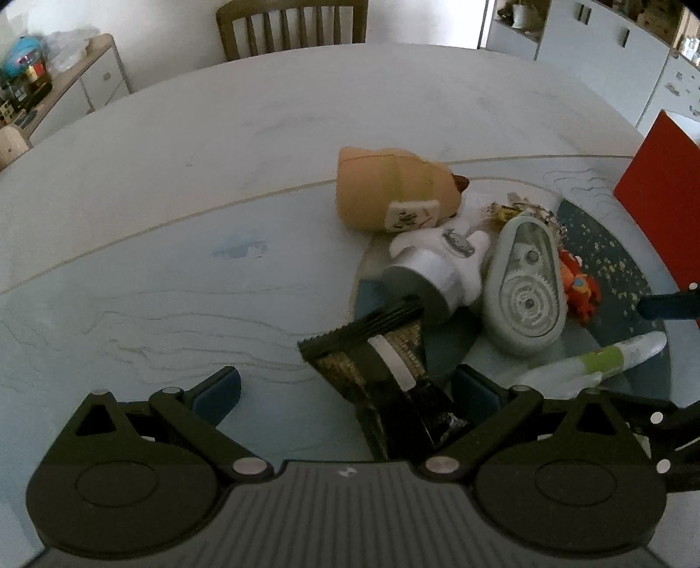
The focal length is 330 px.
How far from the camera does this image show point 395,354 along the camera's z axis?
0.126 meters

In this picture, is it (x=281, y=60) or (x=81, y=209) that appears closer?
(x=81, y=209)

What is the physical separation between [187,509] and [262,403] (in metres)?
0.107

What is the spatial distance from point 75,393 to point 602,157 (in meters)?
0.519

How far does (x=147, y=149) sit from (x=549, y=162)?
384mm

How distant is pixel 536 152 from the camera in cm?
25.3

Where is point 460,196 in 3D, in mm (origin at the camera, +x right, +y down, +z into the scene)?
(65, -55, 178)

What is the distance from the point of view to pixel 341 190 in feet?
0.554

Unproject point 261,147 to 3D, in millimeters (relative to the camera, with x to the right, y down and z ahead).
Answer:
(-71, -118, 243)

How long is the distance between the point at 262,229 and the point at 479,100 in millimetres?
279

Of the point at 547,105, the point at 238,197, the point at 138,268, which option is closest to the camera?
the point at 138,268

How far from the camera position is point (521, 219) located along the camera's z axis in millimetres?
171

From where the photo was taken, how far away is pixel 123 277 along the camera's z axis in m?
0.183

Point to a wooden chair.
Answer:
(292, 4)

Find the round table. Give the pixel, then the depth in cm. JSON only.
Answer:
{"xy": [262, 130], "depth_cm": 25.5}

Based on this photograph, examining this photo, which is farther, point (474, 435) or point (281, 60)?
point (281, 60)

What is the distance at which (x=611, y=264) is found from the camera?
19.1 cm

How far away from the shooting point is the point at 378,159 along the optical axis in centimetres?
16.5

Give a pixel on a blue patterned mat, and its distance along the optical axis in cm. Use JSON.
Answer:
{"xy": [131, 306], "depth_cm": 17.3}

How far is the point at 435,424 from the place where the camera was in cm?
11.4
